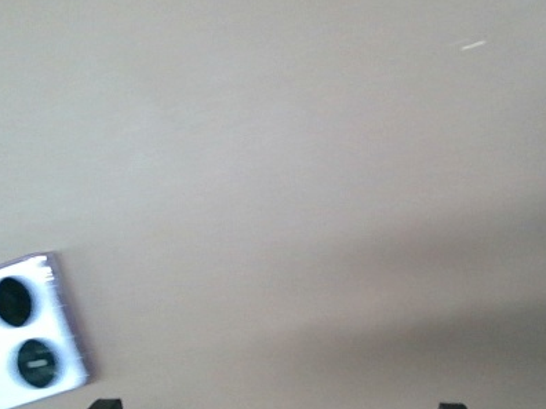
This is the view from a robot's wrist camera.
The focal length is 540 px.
### What distance is there between the point at (360, 29) and the point at (436, 329)? Answer in centimeters.
18.7

### What's the camera's distance to the point at (360, 29)? Answer in centimeters.
31.6

### Based on this photo, what's the distance between the point at (433, 17) and the point at (429, 61)? Answer in centimeters.
2.6

### Work out how far the point at (468, 204) is from the camera's viewpoint. Answer in centimeters.
31.2

### Estimate the distance from the camera to the point at (451, 245). Answer in centimeters.
31.5

### Determine whether the point at (433, 17) is located at a distance greater than 60 centimeters from the camera. True or false?
False.

### Distance of the point at (39, 137) from camera < 60 centimeters? True or false?
True.

